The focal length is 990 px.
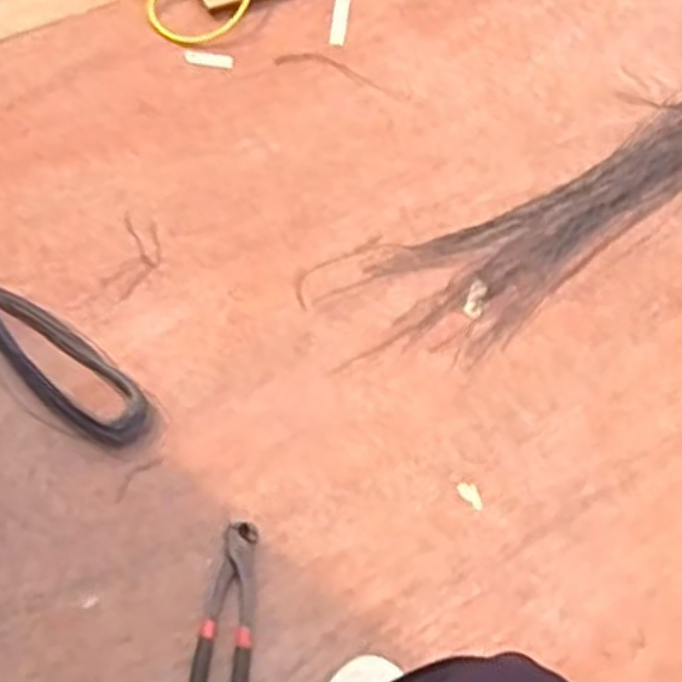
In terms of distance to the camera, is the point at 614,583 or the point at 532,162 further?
the point at 532,162

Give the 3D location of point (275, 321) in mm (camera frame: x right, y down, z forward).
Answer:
(-72, -22, 1061)

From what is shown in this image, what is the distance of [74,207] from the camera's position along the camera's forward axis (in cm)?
108.3

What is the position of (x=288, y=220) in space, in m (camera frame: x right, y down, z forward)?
(-0.060, -0.137, 1.119)

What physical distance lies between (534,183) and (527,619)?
0.509m

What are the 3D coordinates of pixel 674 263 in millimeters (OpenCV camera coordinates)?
(369, -90, 1176)

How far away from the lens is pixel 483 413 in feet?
3.451

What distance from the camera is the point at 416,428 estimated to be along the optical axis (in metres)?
1.029

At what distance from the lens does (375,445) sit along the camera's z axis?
101.5cm

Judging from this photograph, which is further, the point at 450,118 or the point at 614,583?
the point at 450,118

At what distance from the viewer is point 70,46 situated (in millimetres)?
1196

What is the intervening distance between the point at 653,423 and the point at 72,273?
0.626 meters

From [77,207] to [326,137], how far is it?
12.34 inches

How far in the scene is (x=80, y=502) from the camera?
0.935 meters

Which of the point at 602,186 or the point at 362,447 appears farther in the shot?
the point at 602,186

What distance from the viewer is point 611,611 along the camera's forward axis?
0.991 metres

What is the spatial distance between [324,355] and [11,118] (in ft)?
1.545

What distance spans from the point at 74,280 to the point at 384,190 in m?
0.377

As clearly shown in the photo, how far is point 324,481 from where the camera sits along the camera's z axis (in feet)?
3.251

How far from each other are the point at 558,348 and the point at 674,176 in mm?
283

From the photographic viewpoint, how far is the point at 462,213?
1.172m
